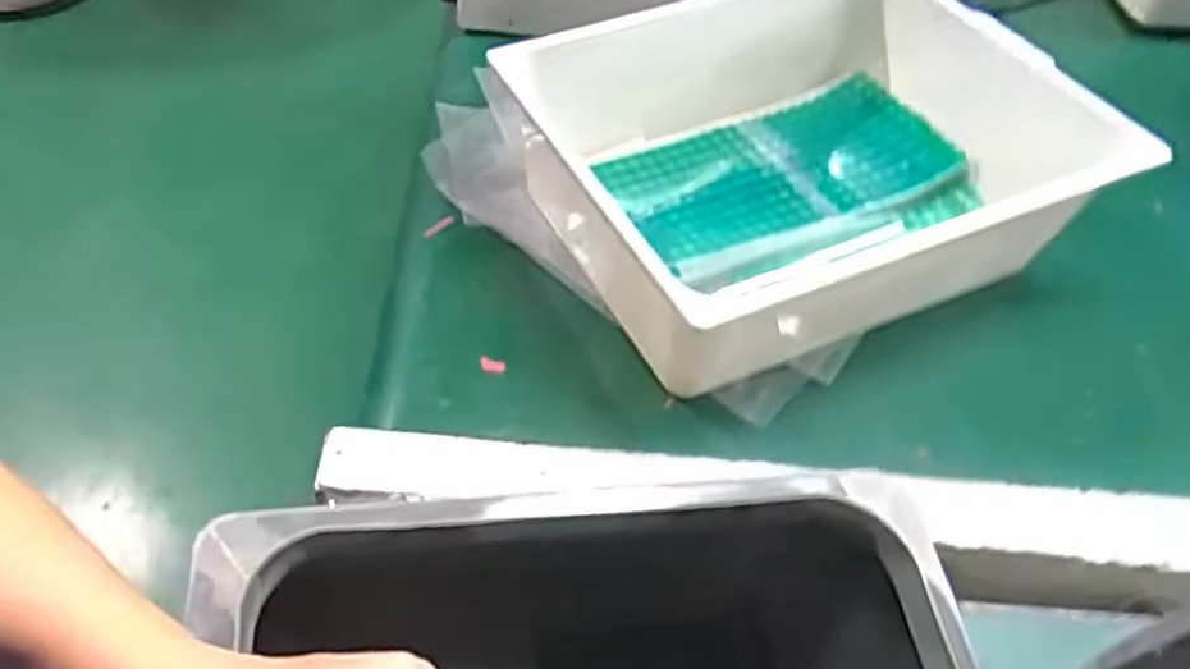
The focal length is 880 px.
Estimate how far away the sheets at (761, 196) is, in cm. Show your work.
Edge pixels: (646, 243), (951, 140)
Physical span ≈ 25.3 cm
Span in the image = √((951 − 646)² + (243 − 140)²) = 322 px
Depth = focal length × physical span ÷ span in the image = 880 × 25.3 ÷ 322 = 69.1 cm
